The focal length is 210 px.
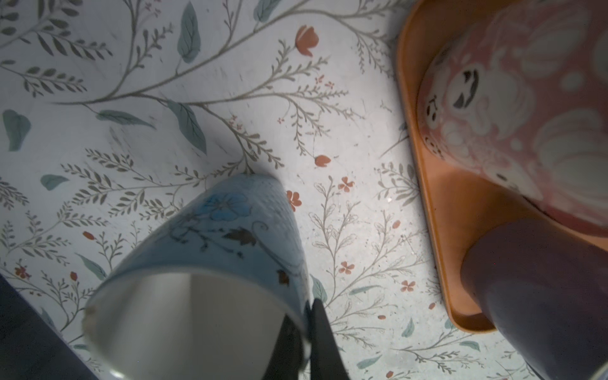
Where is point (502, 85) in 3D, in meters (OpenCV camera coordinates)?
(0.076, -0.037, 0.081)

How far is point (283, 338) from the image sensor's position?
0.235ft

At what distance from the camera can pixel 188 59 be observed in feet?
0.461

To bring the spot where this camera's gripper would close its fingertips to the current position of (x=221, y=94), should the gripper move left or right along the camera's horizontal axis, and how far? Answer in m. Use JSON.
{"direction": "left", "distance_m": 0.057}

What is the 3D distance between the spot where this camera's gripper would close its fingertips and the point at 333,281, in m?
0.112

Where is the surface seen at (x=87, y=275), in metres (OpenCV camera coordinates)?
(-0.204, 0.075, 0.199)

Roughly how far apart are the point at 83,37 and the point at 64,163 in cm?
8.9

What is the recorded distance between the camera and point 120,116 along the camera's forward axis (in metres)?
0.153

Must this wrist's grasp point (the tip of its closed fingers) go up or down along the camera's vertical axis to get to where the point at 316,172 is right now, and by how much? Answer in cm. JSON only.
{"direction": "up", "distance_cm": 6.3}

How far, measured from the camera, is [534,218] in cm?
17.3

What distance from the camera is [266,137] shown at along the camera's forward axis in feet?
0.514

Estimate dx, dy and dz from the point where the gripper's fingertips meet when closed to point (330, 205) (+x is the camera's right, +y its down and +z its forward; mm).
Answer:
(21, -39, 79)

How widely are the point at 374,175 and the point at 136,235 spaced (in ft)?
0.677

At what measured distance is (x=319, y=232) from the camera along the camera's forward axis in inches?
7.17

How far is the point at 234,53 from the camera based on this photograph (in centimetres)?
13.9

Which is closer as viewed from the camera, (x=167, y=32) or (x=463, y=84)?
(x=463, y=84)

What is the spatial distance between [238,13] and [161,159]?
0.362ft

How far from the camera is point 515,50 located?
0.256 feet

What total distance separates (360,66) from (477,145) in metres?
0.083

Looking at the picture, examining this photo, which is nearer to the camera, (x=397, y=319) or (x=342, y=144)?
(x=342, y=144)

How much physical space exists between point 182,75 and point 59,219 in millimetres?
162

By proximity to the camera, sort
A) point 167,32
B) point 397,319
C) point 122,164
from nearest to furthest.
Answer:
point 167,32 < point 122,164 < point 397,319

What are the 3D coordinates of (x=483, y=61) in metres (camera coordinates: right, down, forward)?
(0.077, -0.052, 0.092)

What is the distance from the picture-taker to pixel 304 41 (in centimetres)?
13.7

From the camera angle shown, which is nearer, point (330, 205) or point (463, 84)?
point (463, 84)

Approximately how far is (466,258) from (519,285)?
0.039m

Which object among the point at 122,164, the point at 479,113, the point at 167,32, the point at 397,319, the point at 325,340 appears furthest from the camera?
the point at 397,319
